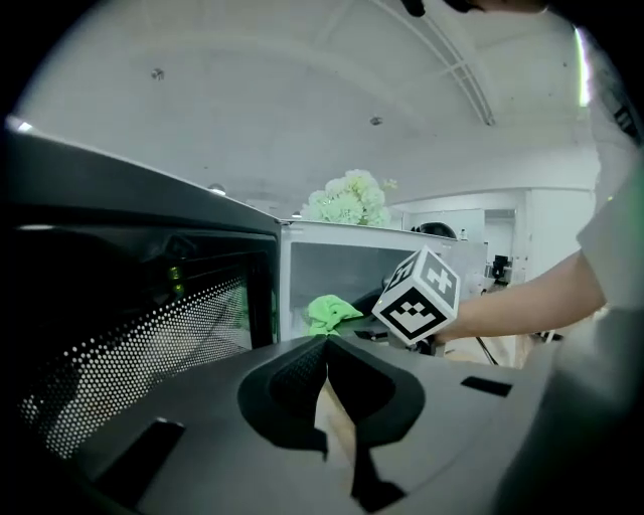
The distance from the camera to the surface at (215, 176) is 360.5 cm.
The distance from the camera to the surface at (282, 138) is 277.4 cm.
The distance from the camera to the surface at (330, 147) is 310.1 cm.
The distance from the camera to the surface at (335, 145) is 303.2 cm.
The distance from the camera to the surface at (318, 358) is 9.1 cm.
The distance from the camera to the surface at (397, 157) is 301.5 cm.
